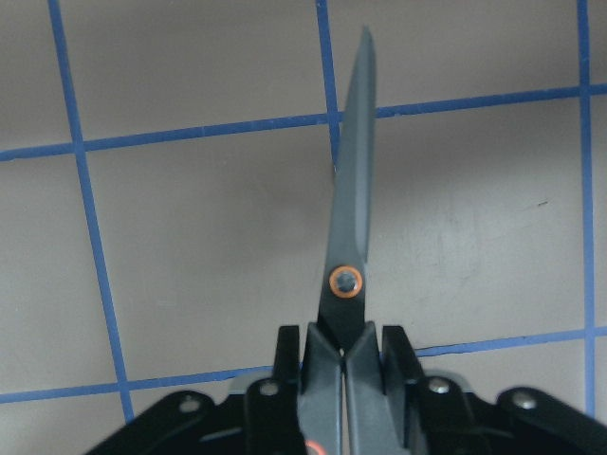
The range from the camera to the spot at pixel (310, 240) is 0.428 m.
The spot at pixel (39, 32) appears at a camera distance of 0.400 m.
The spot at pixel (90, 39) appears at a camera distance of 0.402 m.
The spot at pixel (273, 261) is more remote from the camera than the spot at pixel (502, 394) by 0.319 m.
